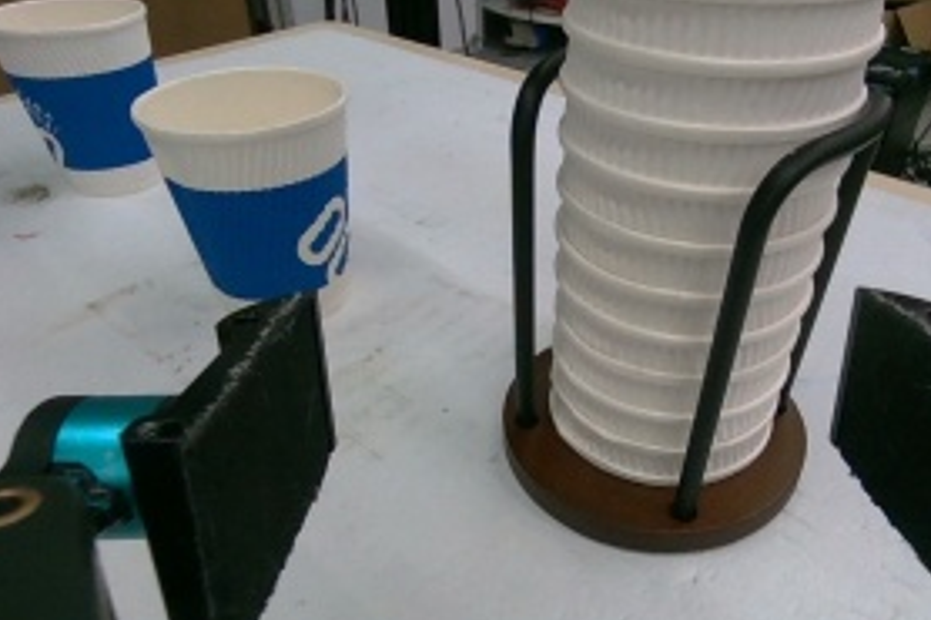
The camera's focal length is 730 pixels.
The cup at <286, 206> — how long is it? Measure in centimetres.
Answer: 9.8cm.
